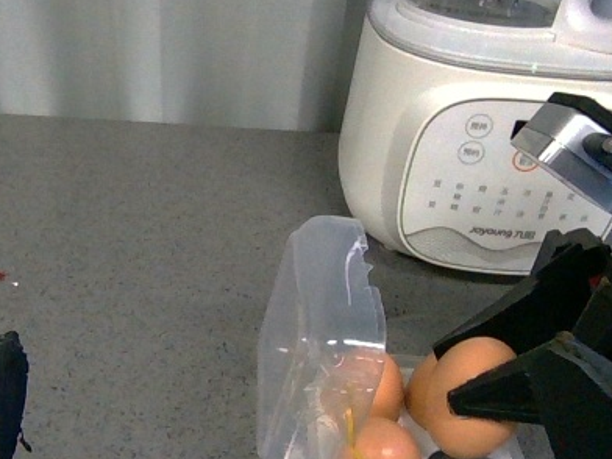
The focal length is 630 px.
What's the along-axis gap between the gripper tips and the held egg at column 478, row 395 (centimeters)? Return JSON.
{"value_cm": 12.1}

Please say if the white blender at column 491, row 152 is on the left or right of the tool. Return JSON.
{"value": "right"}

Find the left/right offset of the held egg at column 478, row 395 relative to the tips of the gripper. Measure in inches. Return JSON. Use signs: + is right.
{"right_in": 4.1}

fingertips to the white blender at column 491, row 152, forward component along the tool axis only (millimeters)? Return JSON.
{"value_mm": 304}

